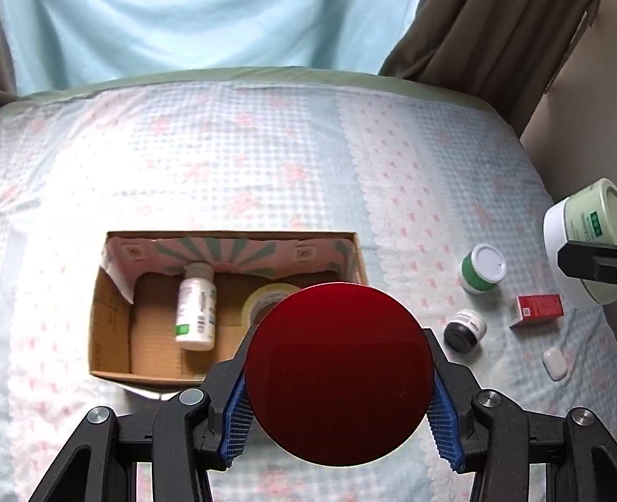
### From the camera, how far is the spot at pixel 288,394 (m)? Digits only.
0.081

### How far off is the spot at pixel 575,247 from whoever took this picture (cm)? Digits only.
12.4

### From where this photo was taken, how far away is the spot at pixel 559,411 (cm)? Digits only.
38.0

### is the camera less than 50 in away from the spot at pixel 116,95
Yes

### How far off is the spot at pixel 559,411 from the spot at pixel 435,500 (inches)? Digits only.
10.3

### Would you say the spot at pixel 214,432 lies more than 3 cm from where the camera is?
Yes

